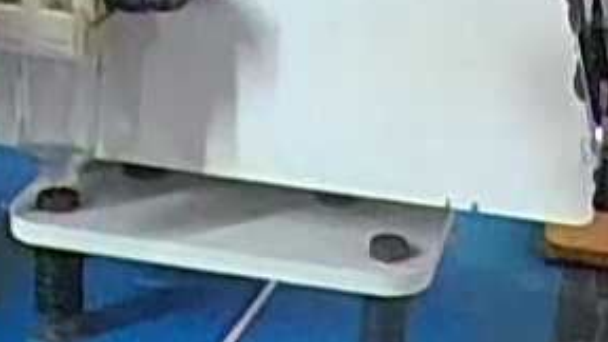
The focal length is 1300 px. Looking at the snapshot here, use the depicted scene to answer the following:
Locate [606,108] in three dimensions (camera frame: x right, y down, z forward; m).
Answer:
(0.150, -0.031, 0.634)

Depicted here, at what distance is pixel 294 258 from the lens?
554mm

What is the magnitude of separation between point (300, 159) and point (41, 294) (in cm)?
14.7

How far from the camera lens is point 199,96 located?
1.814 ft

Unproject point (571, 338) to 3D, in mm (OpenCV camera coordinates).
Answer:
(129, 81, 624)

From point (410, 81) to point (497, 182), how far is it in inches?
2.32

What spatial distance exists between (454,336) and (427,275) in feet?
0.287

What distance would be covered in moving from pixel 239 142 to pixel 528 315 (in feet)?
0.665

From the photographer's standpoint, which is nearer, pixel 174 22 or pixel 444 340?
pixel 174 22

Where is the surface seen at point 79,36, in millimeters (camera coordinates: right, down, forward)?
(-84, -51, 500)

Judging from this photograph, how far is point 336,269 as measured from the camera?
552mm

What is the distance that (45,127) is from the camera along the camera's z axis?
0.554 meters

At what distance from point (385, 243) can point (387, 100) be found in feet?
0.286

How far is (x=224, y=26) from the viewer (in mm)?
526

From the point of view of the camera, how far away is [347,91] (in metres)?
0.518

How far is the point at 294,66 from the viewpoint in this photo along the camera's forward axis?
1.708 feet

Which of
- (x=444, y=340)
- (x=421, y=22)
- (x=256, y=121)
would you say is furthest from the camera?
(x=444, y=340)

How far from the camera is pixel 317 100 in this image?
1.723ft

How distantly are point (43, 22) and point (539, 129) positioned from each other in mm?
195

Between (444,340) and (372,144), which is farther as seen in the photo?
(444,340)

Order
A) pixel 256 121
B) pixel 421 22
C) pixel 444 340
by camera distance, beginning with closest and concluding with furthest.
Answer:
pixel 421 22 → pixel 256 121 → pixel 444 340

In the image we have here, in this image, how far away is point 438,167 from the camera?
1.728ft

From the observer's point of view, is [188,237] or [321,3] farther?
[188,237]
